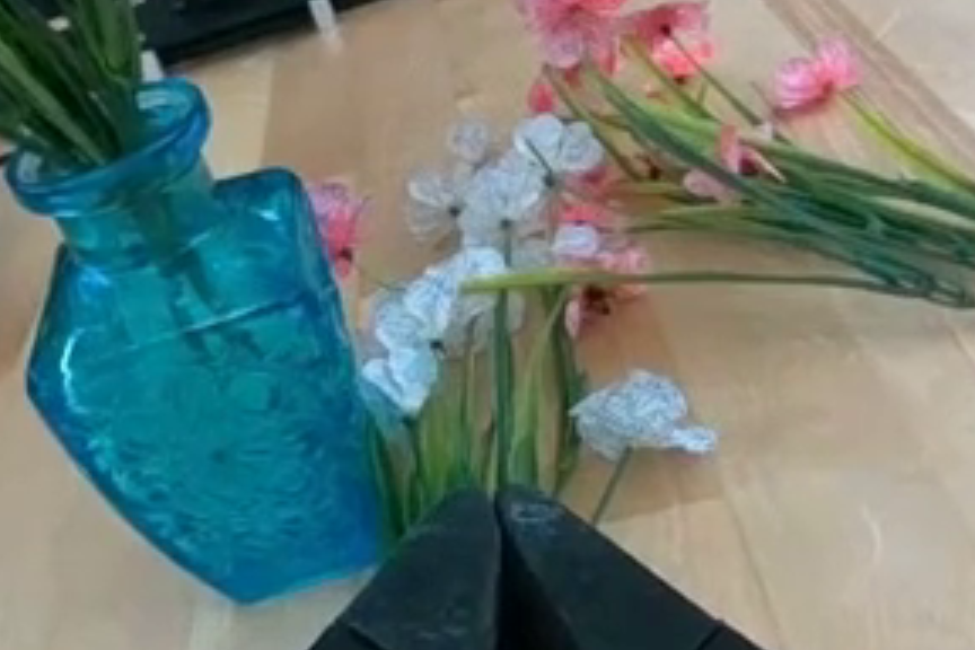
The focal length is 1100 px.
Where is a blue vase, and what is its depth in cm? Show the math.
Position in the image: (194, 357)
Endpoints: (31, 398), (337, 300)
Apparent size = √((337 − 31)² + (398 − 300)²) = 321 px
True size ≈ 7.2 cm
Depth = focal length × true size ÷ apparent size = 1100 × 7.2 ÷ 321 = 24.7 cm
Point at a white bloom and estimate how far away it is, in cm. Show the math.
Position in the image: (631, 414)
Endpoints: (573, 418), (688, 410)
Apparent size = √((688 − 573)² + (418 − 410)²) = 115 px
True size ≈ 3.0 cm
Depth = focal length × true size ÷ apparent size = 1100 × 3.0 ÷ 115 = 28.7 cm
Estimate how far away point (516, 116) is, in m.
0.469
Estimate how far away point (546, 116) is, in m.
0.394
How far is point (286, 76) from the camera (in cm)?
58.7
